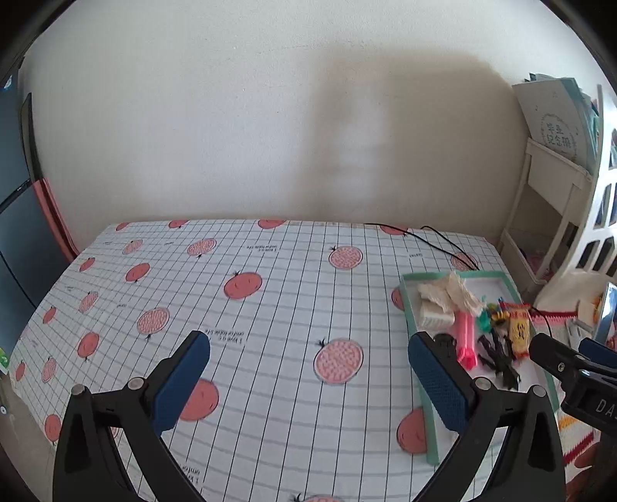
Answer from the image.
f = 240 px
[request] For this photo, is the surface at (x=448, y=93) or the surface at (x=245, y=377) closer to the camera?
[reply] surface at (x=245, y=377)
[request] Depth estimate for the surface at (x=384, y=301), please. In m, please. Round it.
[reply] 0.35
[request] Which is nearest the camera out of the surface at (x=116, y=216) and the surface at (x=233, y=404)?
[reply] surface at (x=233, y=404)
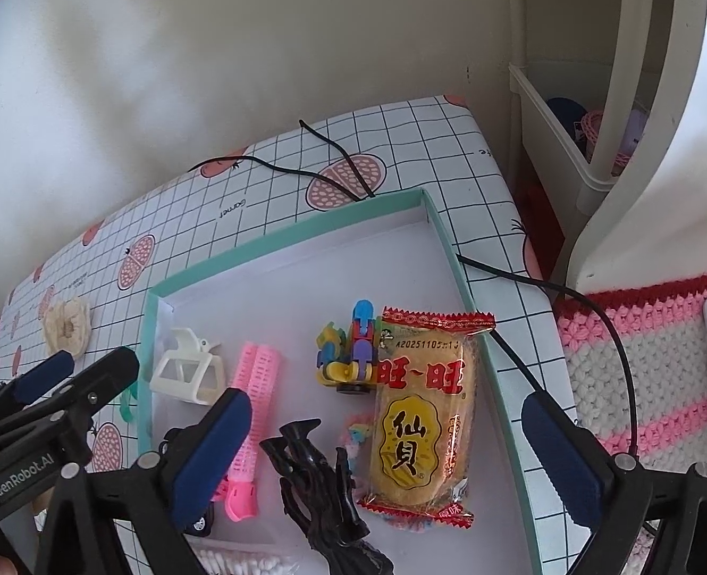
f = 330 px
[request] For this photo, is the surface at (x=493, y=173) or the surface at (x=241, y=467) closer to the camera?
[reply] surface at (x=241, y=467)
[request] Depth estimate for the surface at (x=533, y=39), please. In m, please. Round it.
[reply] 0.24
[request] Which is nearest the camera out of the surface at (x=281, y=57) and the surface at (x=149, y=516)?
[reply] surface at (x=149, y=516)
